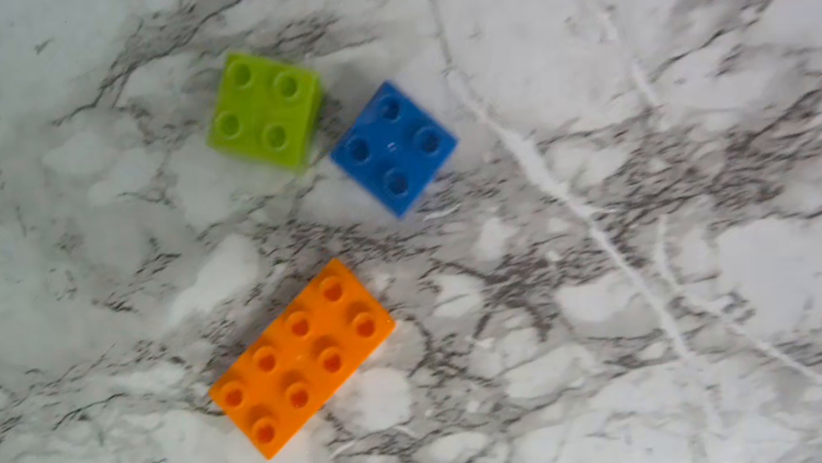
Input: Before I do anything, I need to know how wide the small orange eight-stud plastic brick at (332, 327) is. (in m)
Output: 0.031 m
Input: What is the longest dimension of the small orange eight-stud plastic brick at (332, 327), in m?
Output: 0.062 m
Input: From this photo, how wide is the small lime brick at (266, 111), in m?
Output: 0.034 m
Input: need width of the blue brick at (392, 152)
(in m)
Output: 0.031 m
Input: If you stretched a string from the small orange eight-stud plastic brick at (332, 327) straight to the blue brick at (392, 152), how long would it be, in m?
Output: 0.059 m
